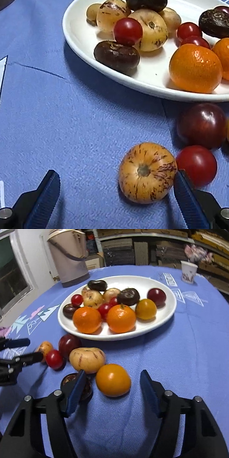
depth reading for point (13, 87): 20 cm
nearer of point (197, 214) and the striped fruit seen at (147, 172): Point (197, 214)
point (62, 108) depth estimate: 18 cm
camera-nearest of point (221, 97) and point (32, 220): Point (32, 220)
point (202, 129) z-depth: 13 cm
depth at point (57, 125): 17 cm
